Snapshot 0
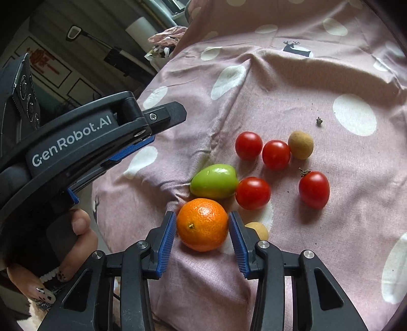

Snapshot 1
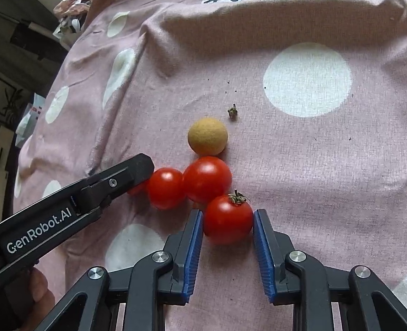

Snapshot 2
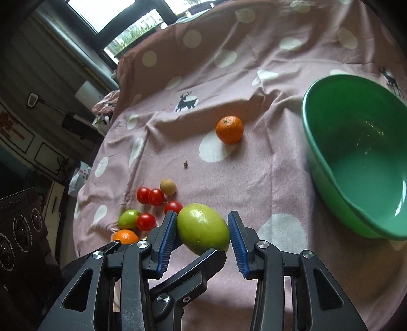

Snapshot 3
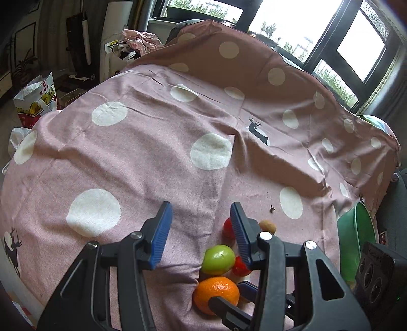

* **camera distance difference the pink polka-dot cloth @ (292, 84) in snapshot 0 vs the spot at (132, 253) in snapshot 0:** 96 millimetres.
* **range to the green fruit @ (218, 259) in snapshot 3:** 134 millimetres.
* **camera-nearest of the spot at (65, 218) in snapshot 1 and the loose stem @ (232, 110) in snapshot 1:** The spot at (65, 218) in snapshot 1.
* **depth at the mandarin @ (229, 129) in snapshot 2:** 217 millimetres.
